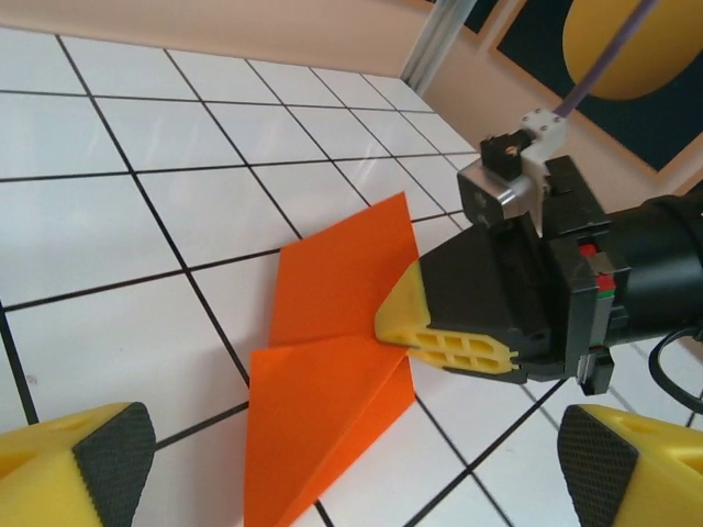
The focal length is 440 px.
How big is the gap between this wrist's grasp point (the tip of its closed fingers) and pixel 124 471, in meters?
0.047

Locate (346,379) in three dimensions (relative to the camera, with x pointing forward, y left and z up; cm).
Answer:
(20.3, 0.1, -5.3)

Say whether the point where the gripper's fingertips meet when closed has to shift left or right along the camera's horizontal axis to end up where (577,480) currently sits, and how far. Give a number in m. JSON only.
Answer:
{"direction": "right", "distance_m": 0.045}

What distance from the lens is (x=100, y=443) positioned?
0.077 m

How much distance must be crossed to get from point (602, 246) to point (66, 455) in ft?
0.534

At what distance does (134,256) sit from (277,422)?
0.494 ft

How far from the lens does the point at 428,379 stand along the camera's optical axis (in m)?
0.311

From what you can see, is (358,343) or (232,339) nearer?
(358,343)

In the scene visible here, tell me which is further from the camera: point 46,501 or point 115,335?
point 115,335

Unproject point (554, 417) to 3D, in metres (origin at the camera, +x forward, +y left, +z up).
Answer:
(0.338, -0.161, -0.119)

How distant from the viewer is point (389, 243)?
25.5 cm

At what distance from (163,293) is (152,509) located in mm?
122

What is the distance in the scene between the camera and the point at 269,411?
8.15 inches

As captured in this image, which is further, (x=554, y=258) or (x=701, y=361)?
(x=701, y=361)

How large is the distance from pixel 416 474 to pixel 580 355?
0.135m

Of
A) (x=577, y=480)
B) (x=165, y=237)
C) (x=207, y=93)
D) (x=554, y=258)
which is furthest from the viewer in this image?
(x=207, y=93)

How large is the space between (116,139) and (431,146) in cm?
39.3

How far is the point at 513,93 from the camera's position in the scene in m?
0.683

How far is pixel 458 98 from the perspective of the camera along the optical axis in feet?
2.473

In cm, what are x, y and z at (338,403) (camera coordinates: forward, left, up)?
(19.7, 0.5, -6.2)

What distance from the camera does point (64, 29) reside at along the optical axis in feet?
1.354

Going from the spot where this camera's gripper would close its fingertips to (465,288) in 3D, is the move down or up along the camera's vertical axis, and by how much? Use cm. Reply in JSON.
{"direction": "up", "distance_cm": 2.5}

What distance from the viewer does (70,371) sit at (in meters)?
0.216

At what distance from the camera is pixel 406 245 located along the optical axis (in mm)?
247

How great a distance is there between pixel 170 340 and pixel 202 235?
0.091 meters

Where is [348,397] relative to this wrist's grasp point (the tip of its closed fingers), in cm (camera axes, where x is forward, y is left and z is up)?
(10.3, 0.2, -2.6)

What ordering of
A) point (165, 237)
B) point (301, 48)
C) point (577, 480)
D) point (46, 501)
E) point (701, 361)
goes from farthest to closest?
point (301, 48), point (701, 361), point (165, 237), point (577, 480), point (46, 501)
